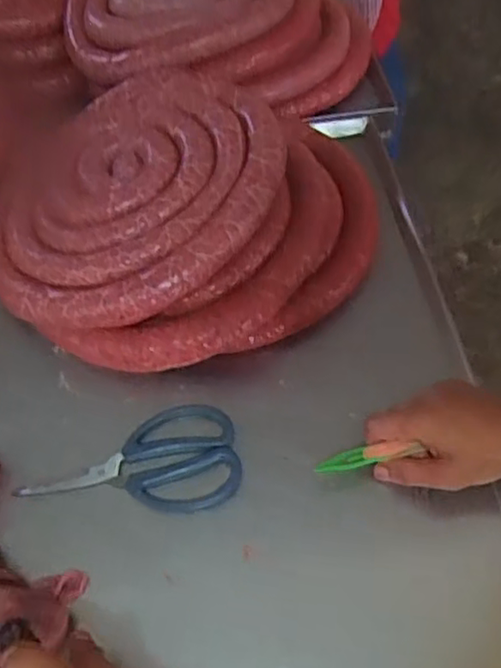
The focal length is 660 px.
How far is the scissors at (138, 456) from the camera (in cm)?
56.7
